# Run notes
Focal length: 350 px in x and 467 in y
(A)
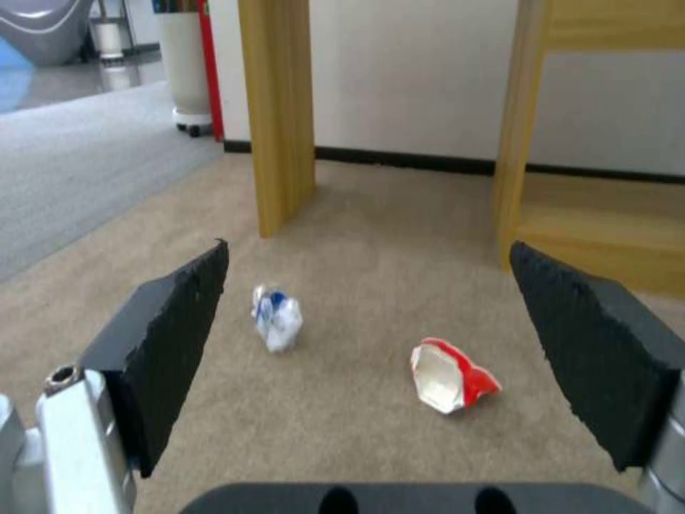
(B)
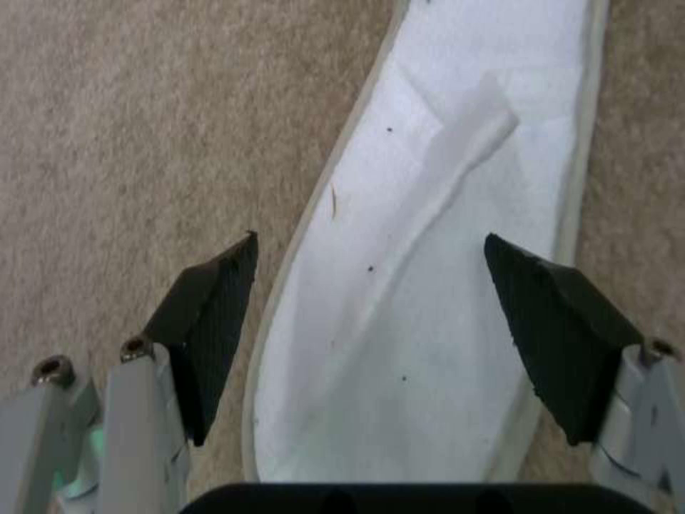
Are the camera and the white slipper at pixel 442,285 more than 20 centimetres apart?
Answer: no
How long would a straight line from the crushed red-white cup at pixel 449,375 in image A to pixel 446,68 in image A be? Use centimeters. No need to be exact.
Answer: 113 centimetres
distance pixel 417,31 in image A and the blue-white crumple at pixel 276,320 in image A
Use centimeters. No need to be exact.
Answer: 114 centimetres
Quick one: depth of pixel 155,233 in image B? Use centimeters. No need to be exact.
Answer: 21 centimetres
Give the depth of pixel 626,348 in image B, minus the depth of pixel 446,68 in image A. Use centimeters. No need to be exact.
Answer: -133 centimetres
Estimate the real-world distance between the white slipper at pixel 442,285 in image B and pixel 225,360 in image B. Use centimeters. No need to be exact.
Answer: 8 centimetres
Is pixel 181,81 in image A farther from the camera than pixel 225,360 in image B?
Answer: yes
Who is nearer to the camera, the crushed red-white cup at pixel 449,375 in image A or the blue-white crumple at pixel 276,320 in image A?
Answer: the crushed red-white cup
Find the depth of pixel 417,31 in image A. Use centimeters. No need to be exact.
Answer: 139 centimetres
